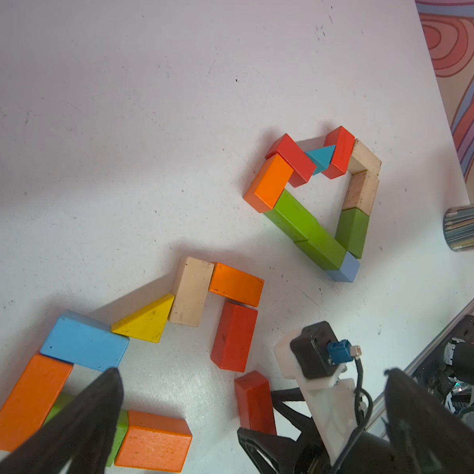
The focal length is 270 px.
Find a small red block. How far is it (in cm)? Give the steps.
Pixel: (286, 147)
Opposite edges: (274, 143), (308, 180)
Size in pixels = √((308 - 274)² + (180 - 143)²) = 50 px
Physical size ≈ 6.2 cm
Depth = focal length × physical size / size in pixels = 270 × 6.2 / 50 = 33.5 cm
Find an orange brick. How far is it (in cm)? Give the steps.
Pixel: (157, 440)
Opposite edges: (125, 438), (188, 450)
Size in pixels = √((188 - 125)² + (450 - 438)²) = 64 px
Physical size ≈ 5.8 cm
Depth = focal length × physical size / size in pixels = 270 × 5.8 / 64 = 24.5 cm
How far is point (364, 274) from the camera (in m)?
0.41
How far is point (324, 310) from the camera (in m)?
0.37
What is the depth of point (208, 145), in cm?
31.2
